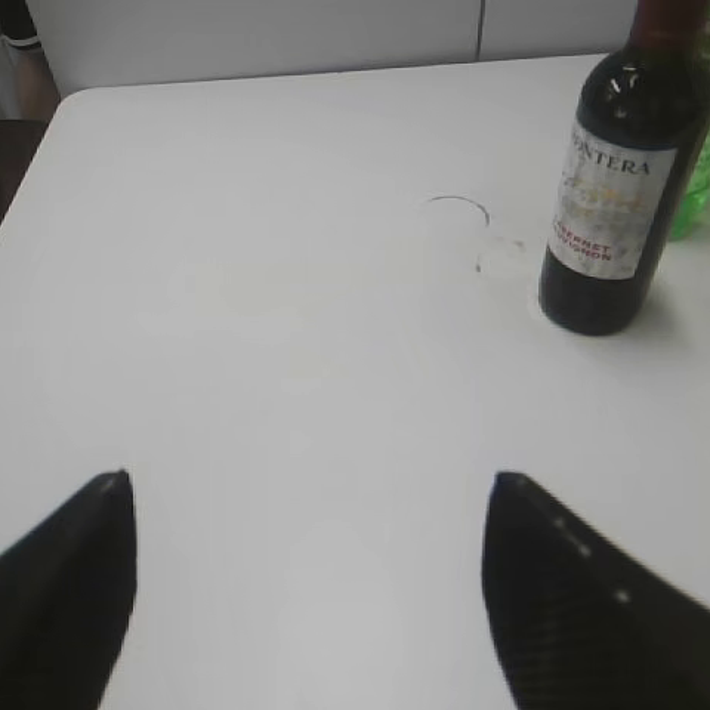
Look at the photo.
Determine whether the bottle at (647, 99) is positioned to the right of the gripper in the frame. yes
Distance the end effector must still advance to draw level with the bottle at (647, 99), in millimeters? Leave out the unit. 242
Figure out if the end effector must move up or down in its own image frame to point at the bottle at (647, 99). up
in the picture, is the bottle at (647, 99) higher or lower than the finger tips higher
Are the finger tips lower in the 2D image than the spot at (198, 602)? no
